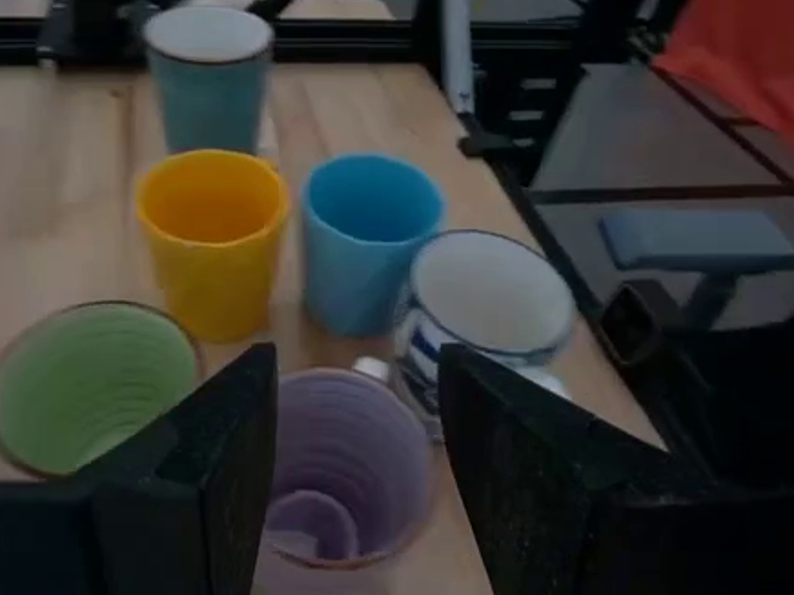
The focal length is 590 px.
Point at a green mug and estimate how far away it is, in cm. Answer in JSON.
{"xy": [97, 368], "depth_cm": 27.6}
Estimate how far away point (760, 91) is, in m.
2.568
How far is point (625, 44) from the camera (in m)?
0.746
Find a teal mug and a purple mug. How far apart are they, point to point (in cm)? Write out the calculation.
Teal mug: pixel (210, 42), depth ≈ 44.0 cm
Purple mug: pixel (348, 514), depth ≈ 30.8 cm
Offset in the image plane ≈ 31.4 cm
Depth offset = 44.0 − 30.8 = 13.2 cm
Distance = √(offset in the image plane² + depth offset²) = √(31.4² + 13.2²) = 34.1 cm
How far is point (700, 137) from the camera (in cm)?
251.2
